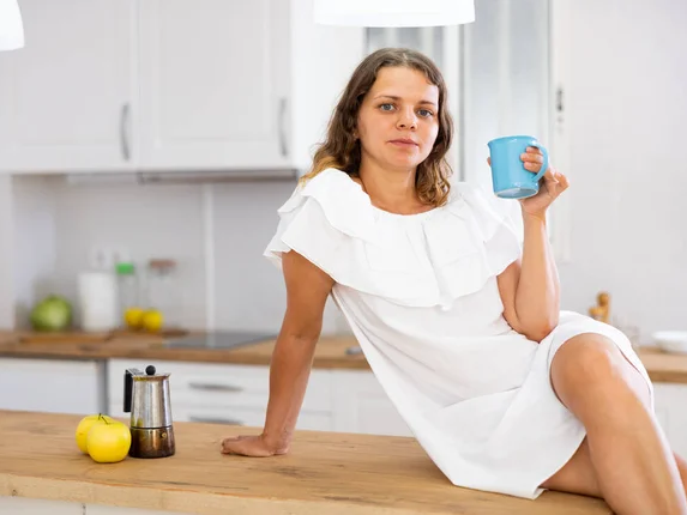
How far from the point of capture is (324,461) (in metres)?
2.04

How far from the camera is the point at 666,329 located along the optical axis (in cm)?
365

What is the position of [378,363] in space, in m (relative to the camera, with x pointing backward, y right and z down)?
(-2.08, 0.07, 0.22)

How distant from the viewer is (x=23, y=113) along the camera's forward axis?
157 inches

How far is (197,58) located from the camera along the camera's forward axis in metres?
3.70

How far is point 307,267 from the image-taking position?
80.9 inches

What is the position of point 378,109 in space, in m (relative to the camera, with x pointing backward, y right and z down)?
(-2.10, 0.07, -0.30)

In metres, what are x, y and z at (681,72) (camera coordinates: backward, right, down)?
(-3.61, 1.19, -0.65)

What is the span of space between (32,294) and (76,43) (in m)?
1.11

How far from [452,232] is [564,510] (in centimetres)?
63

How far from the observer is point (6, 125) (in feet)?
13.1

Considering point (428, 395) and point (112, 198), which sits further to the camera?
point (112, 198)

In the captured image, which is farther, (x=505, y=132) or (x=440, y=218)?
(x=505, y=132)

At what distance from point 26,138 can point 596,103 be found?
85.3 inches

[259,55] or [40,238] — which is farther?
[40,238]

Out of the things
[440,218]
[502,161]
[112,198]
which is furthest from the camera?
[112,198]

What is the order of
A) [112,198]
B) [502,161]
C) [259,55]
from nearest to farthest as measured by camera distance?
[502,161], [259,55], [112,198]

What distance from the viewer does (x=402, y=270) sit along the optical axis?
202 centimetres

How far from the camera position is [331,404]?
3.35 metres

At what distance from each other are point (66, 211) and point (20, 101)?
59cm

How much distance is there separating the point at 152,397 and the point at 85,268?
8.01 feet

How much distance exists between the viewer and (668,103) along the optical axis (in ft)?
11.9

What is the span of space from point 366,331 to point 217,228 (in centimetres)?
209
